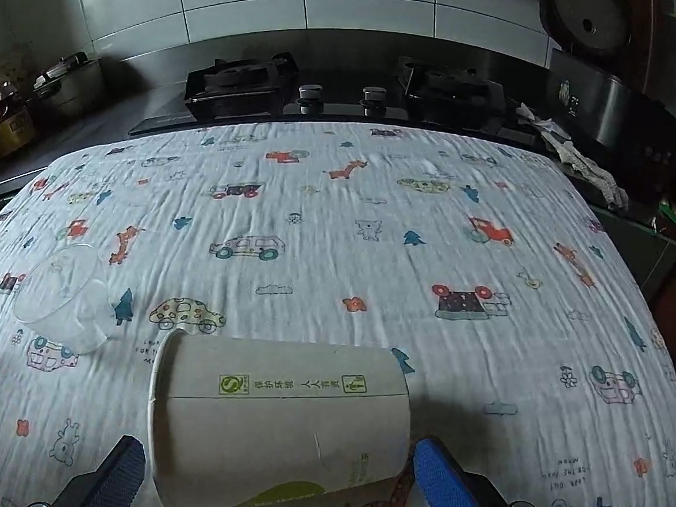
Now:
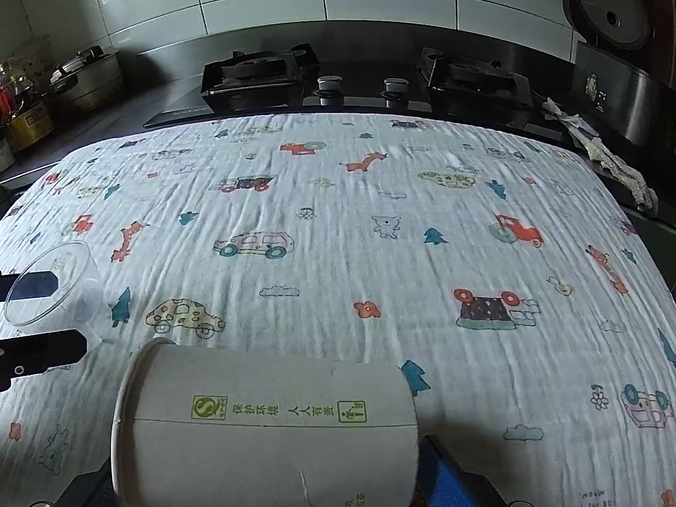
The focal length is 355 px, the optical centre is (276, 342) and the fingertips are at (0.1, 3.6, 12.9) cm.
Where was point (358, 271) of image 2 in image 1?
[345, 270]
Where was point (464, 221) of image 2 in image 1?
[440, 224]
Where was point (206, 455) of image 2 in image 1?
[234, 425]
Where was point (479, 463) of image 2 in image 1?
[462, 435]
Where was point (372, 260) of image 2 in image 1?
[357, 260]
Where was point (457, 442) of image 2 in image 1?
[441, 418]
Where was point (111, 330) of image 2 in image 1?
[115, 328]
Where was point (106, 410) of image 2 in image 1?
[116, 400]
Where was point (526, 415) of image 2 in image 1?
[501, 393]
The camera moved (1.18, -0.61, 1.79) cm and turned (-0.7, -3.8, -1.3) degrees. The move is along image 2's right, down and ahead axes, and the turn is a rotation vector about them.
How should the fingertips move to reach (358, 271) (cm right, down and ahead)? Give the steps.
Match in image 1: (345, 270)
Lens distortion: too large to triangulate
Estimated depth ≈ 19.7 cm
Right of the camera ≈ 4.7 cm
Down from the camera ≈ -4.1 cm
From the fingertips = (right, down, depth) − fingertips = (4.7, -4.1, 19.7) − (0.1, 3.6, 12.9) = (4.6, -7.7, 6.8) cm
Between the fingers? no
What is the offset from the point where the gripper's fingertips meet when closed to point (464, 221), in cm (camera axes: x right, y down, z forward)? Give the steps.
Match in image 1: (440, 224)
Lens distortion: too large to triangulate
Estimated depth ≈ 21.3 cm
Right of the camera ≈ 13.2 cm
Down from the camera ≈ -8.5 cm
From the fingertips = (right, down, depth) − fingertips = (13.2, -8.5, 21.3) − (0.1, 3.6, 12.9) = (13.1, -12.1, 8.4) cm
Between the fingers? no
